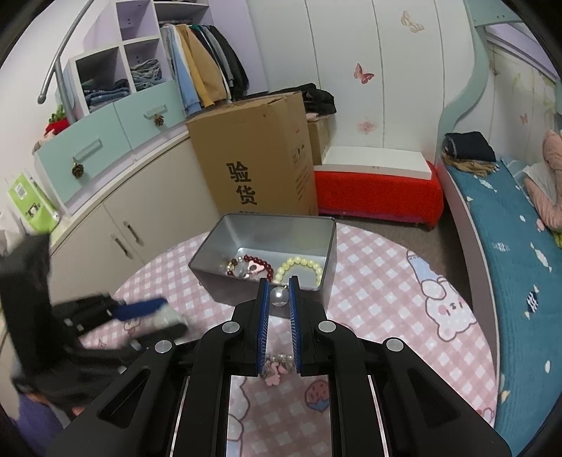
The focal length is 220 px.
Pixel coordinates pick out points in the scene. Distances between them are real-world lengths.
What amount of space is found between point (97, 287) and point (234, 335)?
82.1cm

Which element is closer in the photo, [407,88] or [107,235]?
[107,235]

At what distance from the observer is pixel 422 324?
18.1 cm

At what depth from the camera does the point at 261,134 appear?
0.74 metres

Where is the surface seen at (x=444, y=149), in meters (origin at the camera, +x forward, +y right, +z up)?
(0.942, 1.006, 0.504)

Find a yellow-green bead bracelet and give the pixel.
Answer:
(300, 267)

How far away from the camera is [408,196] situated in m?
1.05

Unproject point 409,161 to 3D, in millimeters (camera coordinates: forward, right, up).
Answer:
(1075, 794, 436)

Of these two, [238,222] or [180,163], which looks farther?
[180,163]

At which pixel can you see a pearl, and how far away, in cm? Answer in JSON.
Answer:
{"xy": [279, 296], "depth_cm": 12.5}

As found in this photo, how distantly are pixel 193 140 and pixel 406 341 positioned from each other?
40.52 inches

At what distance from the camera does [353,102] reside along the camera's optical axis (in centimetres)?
113.6

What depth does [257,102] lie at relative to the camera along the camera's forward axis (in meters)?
0.74

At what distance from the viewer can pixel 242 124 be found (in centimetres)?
73.9

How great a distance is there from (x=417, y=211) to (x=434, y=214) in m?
0.12

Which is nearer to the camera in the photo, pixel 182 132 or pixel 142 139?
pixel 142 139

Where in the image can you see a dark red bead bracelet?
(258, 265)

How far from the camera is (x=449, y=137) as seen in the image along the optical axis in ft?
2.80

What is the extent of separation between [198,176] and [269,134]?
0.46m

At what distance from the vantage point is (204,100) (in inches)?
34.94
